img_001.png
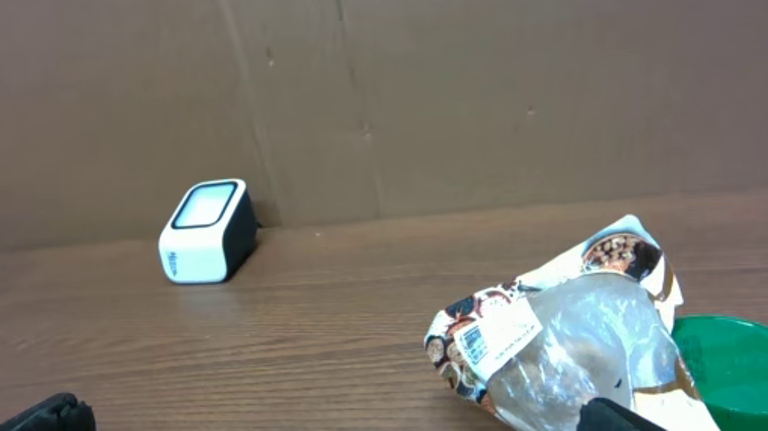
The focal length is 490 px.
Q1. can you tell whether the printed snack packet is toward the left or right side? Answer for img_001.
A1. right

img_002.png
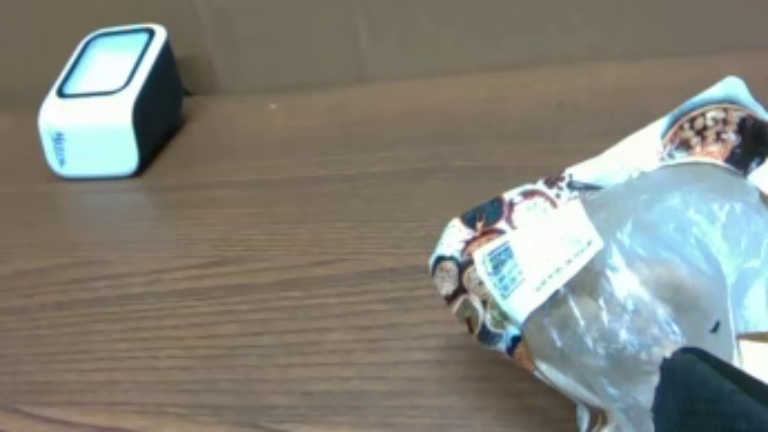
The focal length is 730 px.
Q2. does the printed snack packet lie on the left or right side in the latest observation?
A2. right

